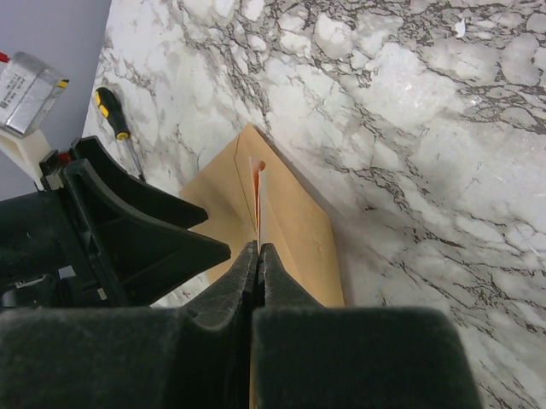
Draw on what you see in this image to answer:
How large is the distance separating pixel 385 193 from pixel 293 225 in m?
0.076

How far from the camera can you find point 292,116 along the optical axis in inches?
10.30

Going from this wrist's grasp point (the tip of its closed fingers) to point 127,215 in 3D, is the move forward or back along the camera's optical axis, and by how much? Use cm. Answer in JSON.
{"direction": "forward", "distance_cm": 5.2}

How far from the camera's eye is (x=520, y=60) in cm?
16.4

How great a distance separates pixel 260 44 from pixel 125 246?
195mm

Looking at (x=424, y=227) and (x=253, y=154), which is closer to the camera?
(x=424, y=227)

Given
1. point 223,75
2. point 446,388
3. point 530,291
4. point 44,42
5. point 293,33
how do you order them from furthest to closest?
point 44,42
point 223,75
point 293,33
point 530,291
point 446,388

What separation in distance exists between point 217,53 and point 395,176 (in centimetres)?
21.4

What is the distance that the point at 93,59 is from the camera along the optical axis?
543 millimetres

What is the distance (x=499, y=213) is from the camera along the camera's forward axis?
17.3 cm

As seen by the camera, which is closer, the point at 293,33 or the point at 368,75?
the point at 368,75

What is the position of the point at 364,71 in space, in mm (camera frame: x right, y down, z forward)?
(59, -90, 220)

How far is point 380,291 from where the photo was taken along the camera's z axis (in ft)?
0.718

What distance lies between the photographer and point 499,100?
17.1cm

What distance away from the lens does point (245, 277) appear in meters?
0.102

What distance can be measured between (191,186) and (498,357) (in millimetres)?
291

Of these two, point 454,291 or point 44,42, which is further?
point 44,42

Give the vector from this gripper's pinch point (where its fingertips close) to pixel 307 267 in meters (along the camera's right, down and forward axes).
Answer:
(0.030, 0.025, 0.100)

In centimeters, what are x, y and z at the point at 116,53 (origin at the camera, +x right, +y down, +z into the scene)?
(-22.3, -21.5, 46.4)

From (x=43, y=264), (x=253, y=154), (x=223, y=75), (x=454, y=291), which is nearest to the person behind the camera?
(x=454, y=291)

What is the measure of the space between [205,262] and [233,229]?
69mm

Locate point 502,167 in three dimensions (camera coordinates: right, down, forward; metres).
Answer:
(0.118, -0.020, 0.171)

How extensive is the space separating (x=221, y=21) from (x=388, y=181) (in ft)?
0.736

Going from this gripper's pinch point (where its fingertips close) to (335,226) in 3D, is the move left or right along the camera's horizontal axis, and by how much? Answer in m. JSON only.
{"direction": "right", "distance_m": 0.049}

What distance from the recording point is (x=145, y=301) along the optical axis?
226 mm

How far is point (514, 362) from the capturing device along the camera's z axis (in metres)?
0.171

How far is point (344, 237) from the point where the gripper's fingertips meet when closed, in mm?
102
